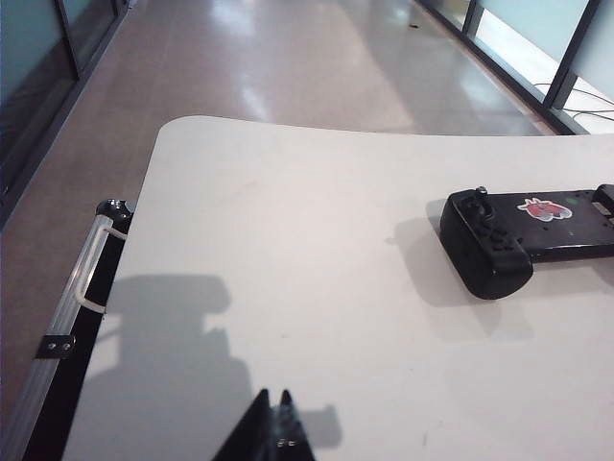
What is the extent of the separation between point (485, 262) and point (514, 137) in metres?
0.31

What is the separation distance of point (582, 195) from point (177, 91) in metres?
2.21

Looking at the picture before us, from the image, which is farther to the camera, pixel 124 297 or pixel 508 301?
pixel 508 301

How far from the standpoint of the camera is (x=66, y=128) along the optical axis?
6.316 feet

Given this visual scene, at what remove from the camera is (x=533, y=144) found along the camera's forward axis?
22.86 inches

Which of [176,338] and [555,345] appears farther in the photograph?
[555,345]

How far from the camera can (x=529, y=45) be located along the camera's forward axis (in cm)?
265.5

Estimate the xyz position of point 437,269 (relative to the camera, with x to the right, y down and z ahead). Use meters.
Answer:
(0.110, 0.034, 0.390)

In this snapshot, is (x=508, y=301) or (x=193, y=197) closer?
(x=508, y=301)

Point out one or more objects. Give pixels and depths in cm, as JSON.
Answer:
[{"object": "remote control", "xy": [518, 234], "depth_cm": 38.9}]

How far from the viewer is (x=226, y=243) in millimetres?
389

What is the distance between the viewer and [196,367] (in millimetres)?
298

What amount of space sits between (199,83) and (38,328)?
1.64 meters

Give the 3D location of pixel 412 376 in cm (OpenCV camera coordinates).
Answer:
(6.8, 10.2, 30.9)

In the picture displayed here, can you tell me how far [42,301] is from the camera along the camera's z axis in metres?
1.23

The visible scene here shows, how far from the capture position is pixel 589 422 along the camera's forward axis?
0.968 ft

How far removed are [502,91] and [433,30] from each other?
1108 mm

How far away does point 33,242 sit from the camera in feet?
4.58
